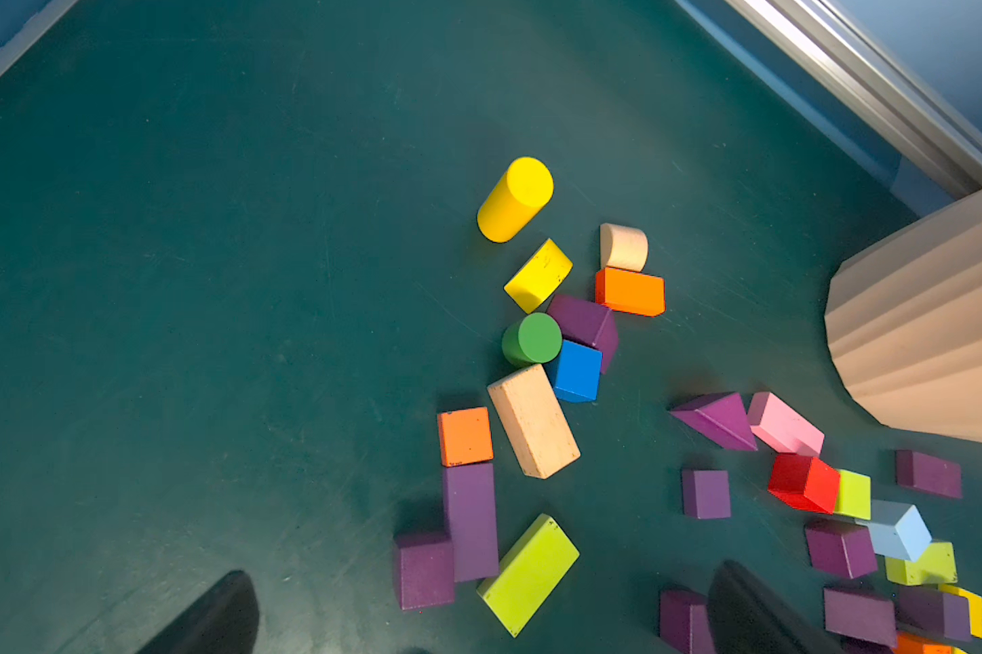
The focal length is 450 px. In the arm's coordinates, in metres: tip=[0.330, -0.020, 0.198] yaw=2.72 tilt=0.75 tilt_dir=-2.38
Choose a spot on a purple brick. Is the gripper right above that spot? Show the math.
Purple brick: pixel (467, 482)
Where the gripper would land: (375, 482)
Error right in the image ≈ 0.052 m
Error up in the image ≈ -0.001 m
Image right, in the arm's axes = (cos(yaw), sin(yaw)) = (cos(2.72), sin(2.72)) = (-0.912, 0.409)
Image up, in the arm's axes = (-sin(yaw), cos(yaw)) = (-0.409, -0.912)
Move = error right × image right + error up × image up = 0.052 × (-0.912, 0.409) + (-0.001) × (-0.409, -0.912) = (-0.047, 0.022) m
Target = tip + move = (0.330, -0.020) + (-0.047, 0.022) = (0.283, 0.002) m
Distance to move = √((-0.047)² + 0.022²) = 0.052 m
Lined up (within 0.02 m)? 0.052 ≥ 0.02, so no
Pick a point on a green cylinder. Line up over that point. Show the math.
Green cylinder: pixel (530, 344)
Where the gripper would land: (375, 482)
Error right in the image ≈ 0.086 m
Error up in the image ≈ 0.074 m
Image right, in the arm's axes = (cos(yaw), sin(yaw)) = (cos(2.72), sin(2.72)) = (-0.912, 0.409)
Image up, in the arm's axes = (-sin(yaw), cos(yaw)) = (-0.409, -0.912)
Move = error right × image right + error up × image up = 0.086 × (-0.912, 0.409) + 0.074 × (-0.409, -0.912) = (-0.109, -0.032) m
Target = tip + move = (0.330, -0.020) + (-0.109, -0.032) = (0.221, -0.052) m
Distance to move = √((-0.109)² + (-0.032)²) = 0.114 m
Lined up to begin with (within 0.02 m)? 0.114 ≥ 0.02, so no
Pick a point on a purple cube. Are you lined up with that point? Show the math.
Purple cube: pixel (684, 621)
Where the gripper would land: (375, 482)
Error right in the image ≈ 0.189 m
Error up in the image ≈ -0.082 m
Image right, in the arm's axes = (cos(yaw), sin(yaw)) = (cos(2.72), sin(2.72)) = (-0.912, 0.409)
Image up, in the arm's axes = (-sin(yaw), cos(yaw)) = (-0.409, -0.912)
Move = error right × image right + error up × image up = 0.189 × (-0.912, 0.409) + (-0.082) × (-0.409, -0.912) = (-0.139, 0.152) m
Target = tip + move = (0.330, -0.020) + (-0.139, 0.152) = (0.191, 0.132) m
Distance to move = √((-0.139)² + 0.152²) = 0.206 m
Lined up (within 0.02 m)? 0.206 ≥ 0.02, so no
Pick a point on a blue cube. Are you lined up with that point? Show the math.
Blue cube: pixel (576, 370)
Where the gripper would land: (375, 482)
Error right in the image ≈ 0.117 m
Error up in the image ≈ 0.060 m
Image right, in the arm's axes = (cos(yaw), sin(yaw)) = (cos(2.72), sin(2.72)) = (-0.912, 0.409)
Image up, in the arm's axes = (-sin(yaw), cos(yaw)) = (-0.409, -0.912)
Move = error right × image right + error up × image up = 0.117 × (-0.912, 0.409) + 0.060 × (-0.409, -0.912) = (-0.131, -0.007) m
Target = tip + move = (0.330, -0.020) + (-0.131, -0.007) = (0.199, -0.027) m
Distance to move = √((-0.131)² + (-0.007)²) = 0.131 m
Lined up (within 0.02 m)? 0.131 ≥ 0.02, so no
